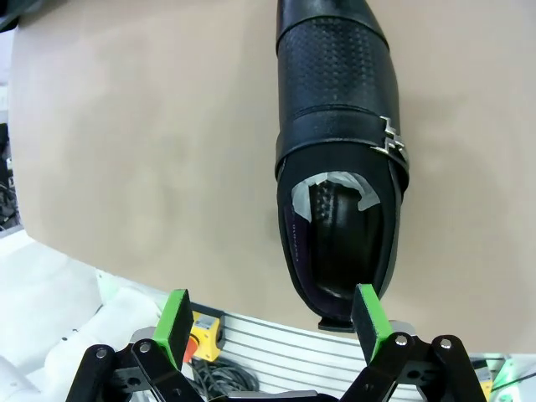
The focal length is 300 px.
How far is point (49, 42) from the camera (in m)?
0.313
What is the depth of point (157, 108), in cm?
28.5
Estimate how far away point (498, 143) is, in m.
0.194
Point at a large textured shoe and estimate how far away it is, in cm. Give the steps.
Location: (343, 175)
Edge pixels: (275, 165), (408, 165)
Span in pixels = 408 − 275 = 133 px
True span ≈ 7.9 cm
Depth = focal length × true span ÷ span in pixels = 300 × 7.9 ÷ 133 = 17.8 cm
